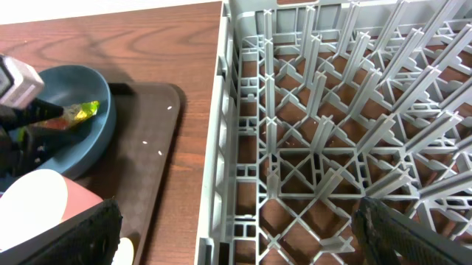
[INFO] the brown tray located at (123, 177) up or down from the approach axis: down
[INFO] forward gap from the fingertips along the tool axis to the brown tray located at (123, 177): 197 mm
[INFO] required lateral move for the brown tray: left
